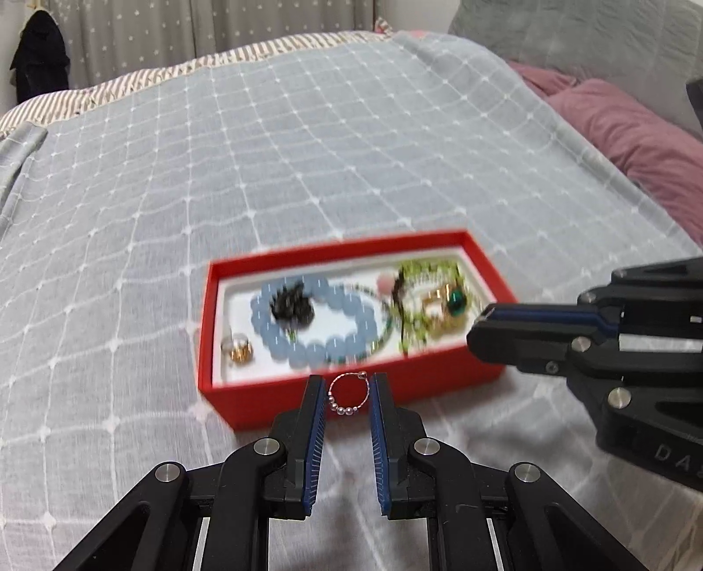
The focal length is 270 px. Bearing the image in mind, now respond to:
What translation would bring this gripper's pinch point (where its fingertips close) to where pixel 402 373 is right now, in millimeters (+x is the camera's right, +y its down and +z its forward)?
(26, 4, 25)

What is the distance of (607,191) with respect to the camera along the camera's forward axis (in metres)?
0.39

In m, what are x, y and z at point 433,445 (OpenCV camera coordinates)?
(0.022, 0.040, 0.077)

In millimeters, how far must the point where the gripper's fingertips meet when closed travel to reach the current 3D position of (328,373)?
15

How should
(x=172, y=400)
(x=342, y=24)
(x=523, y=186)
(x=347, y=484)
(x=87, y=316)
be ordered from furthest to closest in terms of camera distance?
(x=342, y=24)
(x=523, y=186)
(x=87, y=316)
(x=172, y=400)
(x=347, y=484)

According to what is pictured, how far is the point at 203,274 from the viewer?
261 millimetres

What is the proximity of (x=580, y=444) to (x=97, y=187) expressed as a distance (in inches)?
28.95

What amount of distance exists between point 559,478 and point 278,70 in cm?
86.1

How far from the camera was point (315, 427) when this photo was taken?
0.09m

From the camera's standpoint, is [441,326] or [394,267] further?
[394,267]

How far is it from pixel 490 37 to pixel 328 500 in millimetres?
1519

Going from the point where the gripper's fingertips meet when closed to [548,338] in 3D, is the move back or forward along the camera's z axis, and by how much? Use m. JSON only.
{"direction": "back", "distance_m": 0.032}

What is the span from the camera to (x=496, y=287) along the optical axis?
18.9cm

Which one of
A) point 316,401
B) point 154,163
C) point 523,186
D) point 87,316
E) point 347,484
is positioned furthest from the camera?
point 154,163

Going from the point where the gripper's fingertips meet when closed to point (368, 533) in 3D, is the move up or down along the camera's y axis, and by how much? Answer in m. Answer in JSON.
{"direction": "down", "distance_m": 0.089}

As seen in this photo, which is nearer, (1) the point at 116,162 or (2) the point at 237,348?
(2) the point at 237,348

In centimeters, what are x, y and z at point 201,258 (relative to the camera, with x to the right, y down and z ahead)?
(-14.0, -3.5, 27.7)

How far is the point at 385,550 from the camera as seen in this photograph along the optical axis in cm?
12.6

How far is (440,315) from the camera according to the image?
0.19 m

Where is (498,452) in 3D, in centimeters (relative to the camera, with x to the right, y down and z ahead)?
(8.8, 9.4, 16.1)

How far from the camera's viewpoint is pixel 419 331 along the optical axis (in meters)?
0.18

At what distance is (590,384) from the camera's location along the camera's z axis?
0.07 meters

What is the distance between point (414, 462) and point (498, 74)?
751 mm

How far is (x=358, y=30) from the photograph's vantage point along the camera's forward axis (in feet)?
5.31

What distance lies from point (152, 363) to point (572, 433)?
296 millimetres

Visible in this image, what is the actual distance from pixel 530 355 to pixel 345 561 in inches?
5.23

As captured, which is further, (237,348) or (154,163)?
(154,163)
